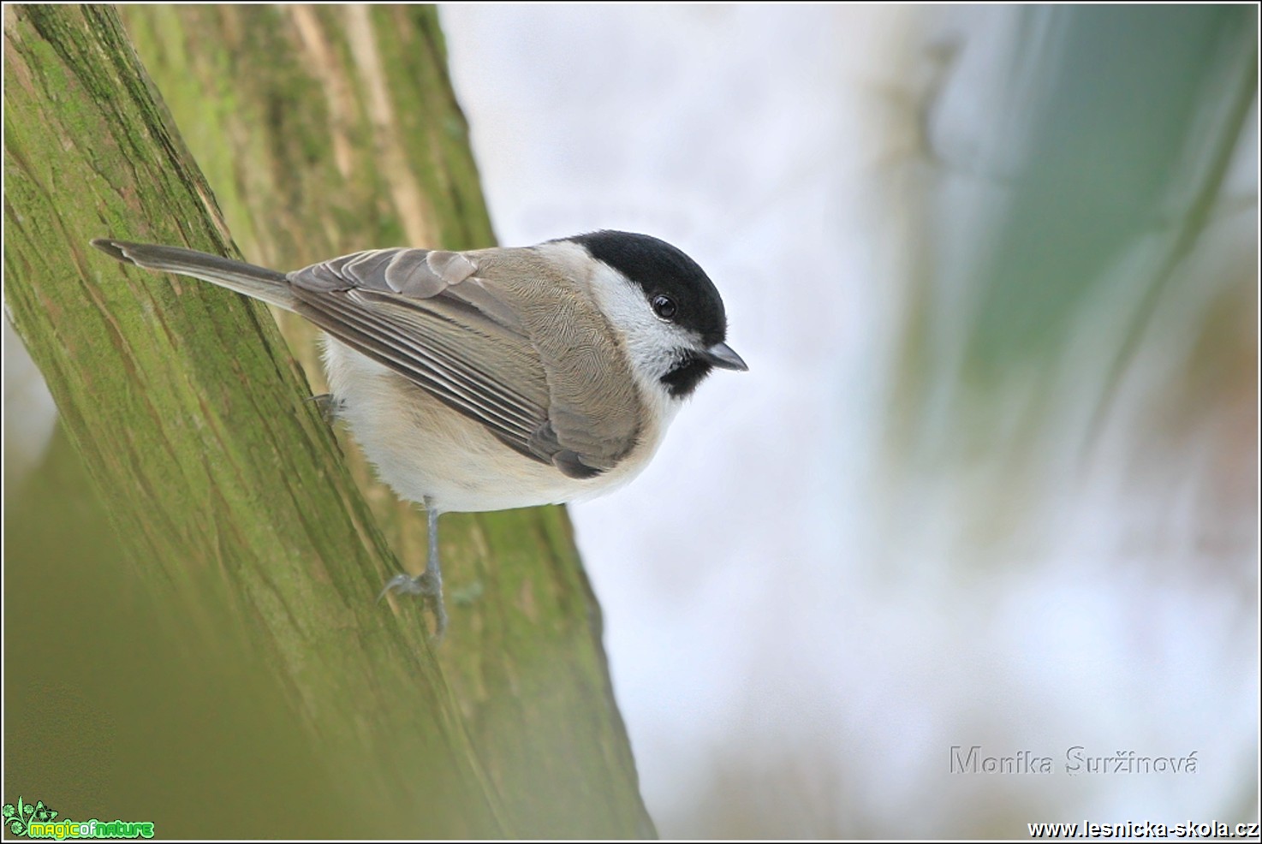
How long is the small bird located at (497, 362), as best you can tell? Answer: approximately 4.4 in
